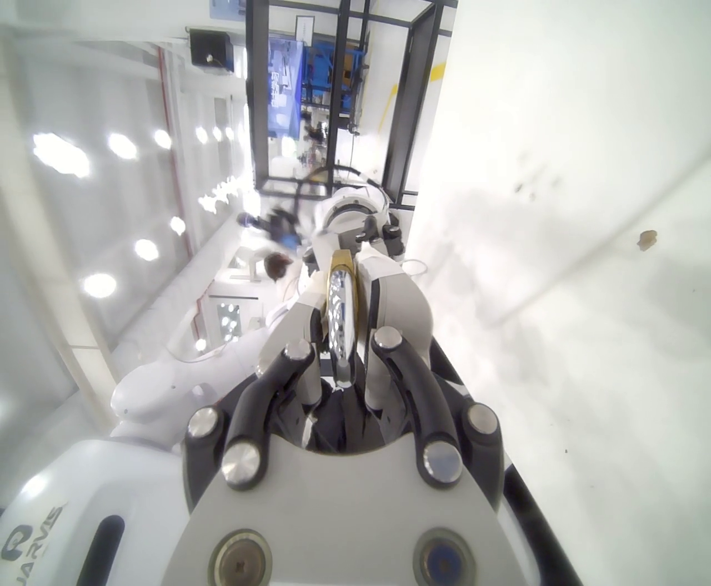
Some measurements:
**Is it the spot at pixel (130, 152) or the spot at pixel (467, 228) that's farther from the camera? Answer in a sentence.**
Between the spot at pixel (467, 228) and the spot at pixel (130, 152), the one that lies farther from the camera is the spot at pixel (130, 152).

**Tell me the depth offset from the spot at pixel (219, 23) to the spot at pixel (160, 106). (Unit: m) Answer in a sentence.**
The range offset of the spot at pixel (160, 106) beyond the spot at pixel (219, 23) is 0.66 metres.

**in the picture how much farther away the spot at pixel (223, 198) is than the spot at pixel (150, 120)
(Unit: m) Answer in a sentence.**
Subtracting the depth of the spot at pixel (150, 120) from that of the spot at pixel (223, 198) gives 1.65 metres.

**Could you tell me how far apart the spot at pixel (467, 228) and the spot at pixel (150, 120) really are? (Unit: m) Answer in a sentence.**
The distance from the spot at pixel (467, 228) to the spot at pixel (150, 120) is 4.94 metres.

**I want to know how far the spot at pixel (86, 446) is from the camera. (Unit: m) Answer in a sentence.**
The range from the camera to the spot at pixel (86, 446) is 0.30 metres.

